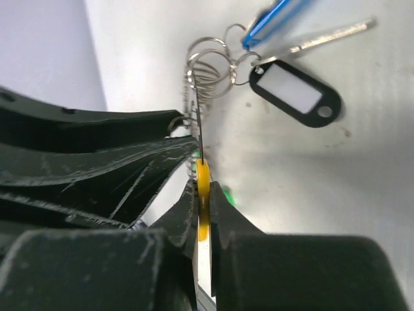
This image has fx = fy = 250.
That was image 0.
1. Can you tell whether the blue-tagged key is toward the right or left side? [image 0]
Right
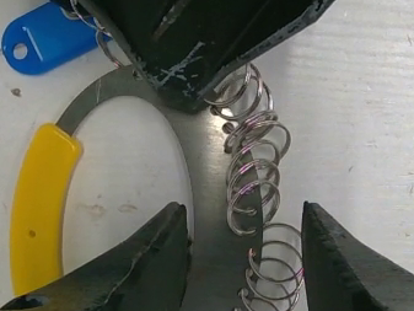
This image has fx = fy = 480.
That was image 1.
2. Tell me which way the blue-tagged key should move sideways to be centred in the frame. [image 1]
Right
